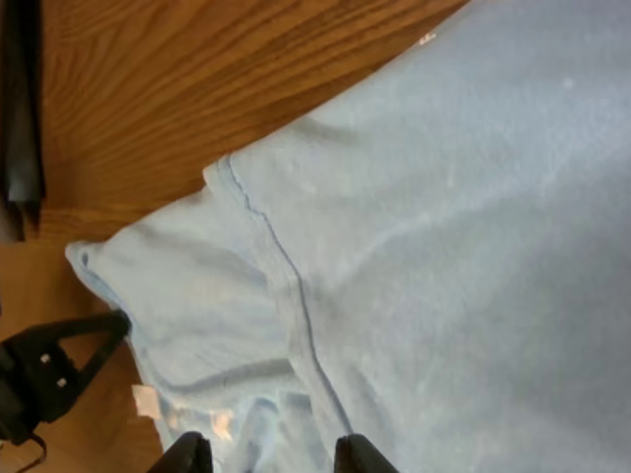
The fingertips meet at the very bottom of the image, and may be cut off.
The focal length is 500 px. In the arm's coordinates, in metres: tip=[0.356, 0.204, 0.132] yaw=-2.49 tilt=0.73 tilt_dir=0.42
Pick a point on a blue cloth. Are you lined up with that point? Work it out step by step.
Blue cloth: pixel (452, 277)
Where the gripper would land if it went straight down: (510, 292)
Gap right in the image ~ -0.024 m
Gap up in the image ~ 0.002 m
Image right, in the arm's axes = (cos(yaw), sin(yaw)) = (cos(-2.49), sin(-2.49)) = (-0.795, -0.606)
Image up, in the arm's axes = (-sin(yaw), cos(yaw)) = (0.606, -0.795)
Move = gap right * image right + gap up * image up = -0.024 * (-0.795, -0.606) + 0.002 * (0.606, -0.795) = (0.020, 0.013) m
Goal = tip + move = (0.356, 0.204) + (0.020, 0.013) = (0.376, 0.217) m
Distance to move = sqrt(0.020**2 + 0.013**2) = 0.024 m
Lined up (within 0.02 m)? 0.024 >= 0.02, so no
